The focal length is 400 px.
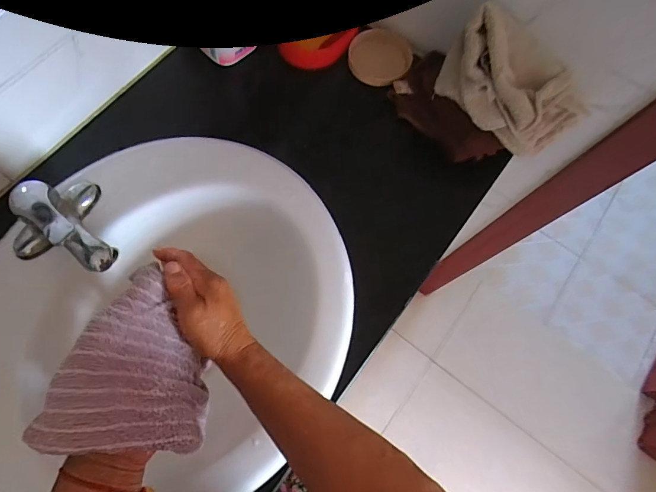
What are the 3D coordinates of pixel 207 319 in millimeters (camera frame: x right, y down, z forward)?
(-109, 66, 349)

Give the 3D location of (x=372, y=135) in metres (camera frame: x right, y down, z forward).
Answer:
(0.065, -0.167, 0.614)

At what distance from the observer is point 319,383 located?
0.474 m

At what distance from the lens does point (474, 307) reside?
1.599 m

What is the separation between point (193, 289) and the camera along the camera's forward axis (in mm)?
357

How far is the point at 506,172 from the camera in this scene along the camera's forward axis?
774mm

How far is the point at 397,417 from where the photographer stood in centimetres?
125.5

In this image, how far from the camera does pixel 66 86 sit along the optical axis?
50.0 centimetres

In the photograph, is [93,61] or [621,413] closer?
[93,61]

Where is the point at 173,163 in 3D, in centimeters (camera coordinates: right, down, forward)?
(-22.1, -11.8, 54.9)

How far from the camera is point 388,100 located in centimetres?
63.0

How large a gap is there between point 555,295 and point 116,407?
5.213 feet

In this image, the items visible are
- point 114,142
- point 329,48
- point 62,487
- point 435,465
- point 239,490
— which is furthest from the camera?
point 435,465

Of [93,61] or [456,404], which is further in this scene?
[456,404]

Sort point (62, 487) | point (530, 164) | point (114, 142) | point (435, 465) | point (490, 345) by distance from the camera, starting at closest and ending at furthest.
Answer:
point (62, 487) < point (114, 142) < point (530, 164) < point (435, 465) < point (490, 345)

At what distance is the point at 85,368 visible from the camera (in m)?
0.275

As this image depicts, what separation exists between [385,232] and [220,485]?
370 mm

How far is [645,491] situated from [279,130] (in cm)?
159.8

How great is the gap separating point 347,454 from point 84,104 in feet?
1.827

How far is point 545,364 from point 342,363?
1.303 meters

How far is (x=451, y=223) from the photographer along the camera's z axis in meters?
0.581

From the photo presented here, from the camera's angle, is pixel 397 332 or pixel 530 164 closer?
pixel 530 164

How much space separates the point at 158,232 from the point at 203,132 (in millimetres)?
179
